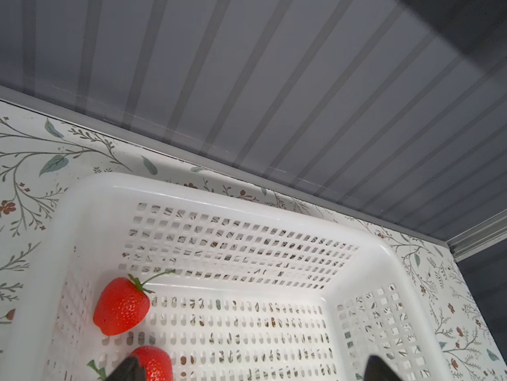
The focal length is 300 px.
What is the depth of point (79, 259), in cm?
20.4
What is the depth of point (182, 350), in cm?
27.7
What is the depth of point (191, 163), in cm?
41.5
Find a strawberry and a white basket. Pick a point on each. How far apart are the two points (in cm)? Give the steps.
Strawberry: pixel (122, 309), depth ≈ 24.2 cm
White basket: pixel (288, 296), depth ≈ 36.9 cm
Offset in the image plane ≈ 15.3 cm
Depth offset = 36.9 - 24.2 = 12.7 cm
Total distance = sqrt(offset in the image plane^2 + depth offset^2) = sqrt(15.3^2 + 12.7^2) = 19.9 cm
